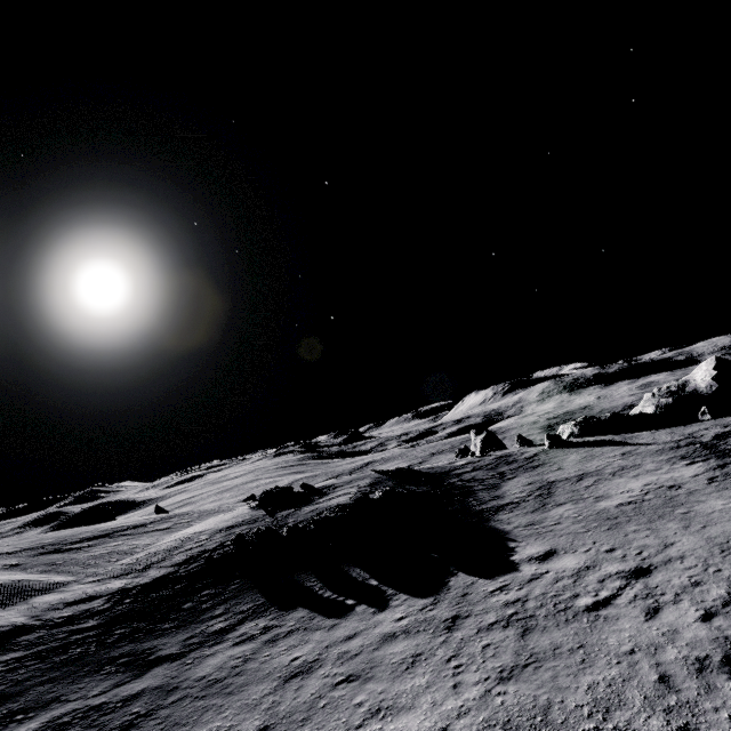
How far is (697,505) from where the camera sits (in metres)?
14.9

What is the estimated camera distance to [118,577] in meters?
20.7

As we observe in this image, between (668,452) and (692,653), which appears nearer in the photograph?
(692,653)

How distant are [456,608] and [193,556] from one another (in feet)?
53.5

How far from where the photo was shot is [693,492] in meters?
16.2

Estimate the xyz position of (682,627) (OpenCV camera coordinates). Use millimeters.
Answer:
(7330, 6062, 8453)

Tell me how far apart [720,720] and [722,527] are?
9158mm

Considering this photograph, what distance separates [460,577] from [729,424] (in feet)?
88.2

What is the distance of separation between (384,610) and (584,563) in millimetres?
6990

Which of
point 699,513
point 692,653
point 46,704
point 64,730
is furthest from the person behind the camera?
point 699,513

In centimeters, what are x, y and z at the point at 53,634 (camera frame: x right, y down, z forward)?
(-1288, 1109, 1507)

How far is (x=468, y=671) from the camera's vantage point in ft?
28.6

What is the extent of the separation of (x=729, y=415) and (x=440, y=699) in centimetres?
4323

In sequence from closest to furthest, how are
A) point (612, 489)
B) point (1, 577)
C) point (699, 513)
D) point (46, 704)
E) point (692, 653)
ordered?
point (692, 653) < point (46, 704) < point (699, 513) < point (612, 489) < point (1, 577)

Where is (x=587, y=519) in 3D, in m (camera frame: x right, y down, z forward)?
(9.76, 6.75, 16.06)

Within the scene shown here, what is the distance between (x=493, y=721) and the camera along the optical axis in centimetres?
718

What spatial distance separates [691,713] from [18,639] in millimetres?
22342

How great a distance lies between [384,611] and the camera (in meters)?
12.4

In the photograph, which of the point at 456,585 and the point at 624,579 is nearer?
the point at 624,579

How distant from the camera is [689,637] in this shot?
8102mm

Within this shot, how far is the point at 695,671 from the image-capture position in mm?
7223

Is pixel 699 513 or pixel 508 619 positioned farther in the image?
pixel 699 513

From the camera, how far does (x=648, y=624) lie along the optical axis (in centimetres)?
884
